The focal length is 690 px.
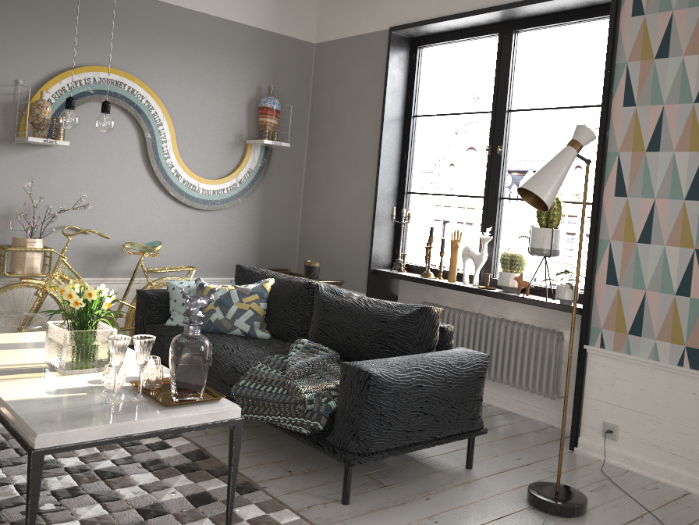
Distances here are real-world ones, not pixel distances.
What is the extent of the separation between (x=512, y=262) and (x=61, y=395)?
2.88 metres

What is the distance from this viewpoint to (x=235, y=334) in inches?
166

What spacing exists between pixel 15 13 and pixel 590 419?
427cm

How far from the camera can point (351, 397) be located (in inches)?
116

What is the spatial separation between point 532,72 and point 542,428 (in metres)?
39.1

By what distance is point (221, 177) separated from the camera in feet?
17.7

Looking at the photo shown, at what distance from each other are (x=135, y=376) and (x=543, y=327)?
2.71 m

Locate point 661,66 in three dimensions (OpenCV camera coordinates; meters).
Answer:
(1.65, -1.04, 3.62)

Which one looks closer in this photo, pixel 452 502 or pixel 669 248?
pixel 452 502

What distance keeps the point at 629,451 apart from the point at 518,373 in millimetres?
895

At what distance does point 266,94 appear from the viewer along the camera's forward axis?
18.3 feet

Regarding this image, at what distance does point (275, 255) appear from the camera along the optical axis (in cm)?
585

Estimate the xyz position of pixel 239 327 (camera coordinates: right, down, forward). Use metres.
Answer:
(-0.67, 0.39, 4.18)

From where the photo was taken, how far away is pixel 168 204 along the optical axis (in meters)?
5.14

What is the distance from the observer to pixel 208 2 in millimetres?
5140

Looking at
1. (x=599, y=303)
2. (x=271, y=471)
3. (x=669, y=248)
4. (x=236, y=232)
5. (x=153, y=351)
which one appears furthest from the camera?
(x=236, y=232)

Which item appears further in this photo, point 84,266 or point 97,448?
point 84,266

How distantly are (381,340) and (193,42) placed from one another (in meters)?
2.90

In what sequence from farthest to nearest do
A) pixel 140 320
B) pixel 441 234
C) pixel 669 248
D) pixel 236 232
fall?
pixel 441 234, pixel 236 232, pixel 140 320, pixel 669 248

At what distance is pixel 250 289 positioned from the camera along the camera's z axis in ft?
14.0

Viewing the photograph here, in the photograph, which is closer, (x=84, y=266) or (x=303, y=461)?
(x=303, y=461)

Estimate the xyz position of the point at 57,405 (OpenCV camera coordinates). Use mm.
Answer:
(-982, 477, 2335)

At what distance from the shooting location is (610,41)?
3.79m
